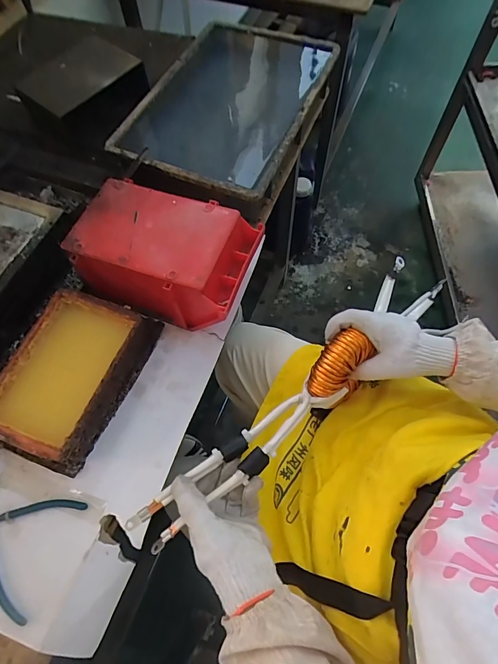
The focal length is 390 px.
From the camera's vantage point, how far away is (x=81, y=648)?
42.9 cm

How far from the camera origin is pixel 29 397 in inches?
20.08

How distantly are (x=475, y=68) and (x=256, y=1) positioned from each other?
777 mm

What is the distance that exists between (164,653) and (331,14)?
1993 mm

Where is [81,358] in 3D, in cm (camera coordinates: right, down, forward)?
(-23.7, 3.7, 54.6)

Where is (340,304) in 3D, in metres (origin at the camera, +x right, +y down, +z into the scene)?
(0.357, -0.108, 1.506)

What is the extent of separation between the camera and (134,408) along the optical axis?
516 mm

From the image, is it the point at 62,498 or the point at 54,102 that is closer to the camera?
the point at 62,498

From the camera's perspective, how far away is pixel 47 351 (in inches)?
20.46

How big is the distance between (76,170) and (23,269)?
322 mm

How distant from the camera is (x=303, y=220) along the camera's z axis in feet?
4.912

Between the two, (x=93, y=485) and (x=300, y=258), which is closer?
(x=93, y=485)

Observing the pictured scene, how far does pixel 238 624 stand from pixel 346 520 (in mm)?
146

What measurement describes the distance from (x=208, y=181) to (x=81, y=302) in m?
0.276

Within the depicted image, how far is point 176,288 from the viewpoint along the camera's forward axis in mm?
478

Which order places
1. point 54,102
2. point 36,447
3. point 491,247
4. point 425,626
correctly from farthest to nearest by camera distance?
1. point 491,247
2. point 54,102
3. point 36,447
4. point 425,626

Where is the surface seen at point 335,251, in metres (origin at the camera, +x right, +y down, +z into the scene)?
(0.365, -0.340, 1.624)

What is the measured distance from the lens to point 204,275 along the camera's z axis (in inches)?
18.40

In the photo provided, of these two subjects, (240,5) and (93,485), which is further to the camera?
(240,5)

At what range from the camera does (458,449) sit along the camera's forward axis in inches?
15.84

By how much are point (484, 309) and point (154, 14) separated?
1512mm

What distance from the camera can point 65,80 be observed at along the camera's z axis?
0.761m

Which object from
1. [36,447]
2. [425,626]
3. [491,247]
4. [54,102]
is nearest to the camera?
[425,626]
